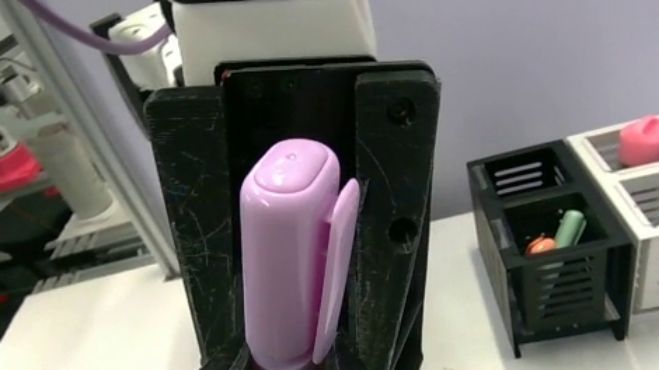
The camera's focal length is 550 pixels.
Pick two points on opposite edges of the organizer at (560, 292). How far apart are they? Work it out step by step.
Real span ≈ 20.9 cm
Edge pixels: (532, 148), (576, 332)
Span in pixels = √((576 − 532)² + (332 − 148)²) = 189 px
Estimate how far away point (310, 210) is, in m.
0.094
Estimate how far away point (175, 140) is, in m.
0.153
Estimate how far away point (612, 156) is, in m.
0.586
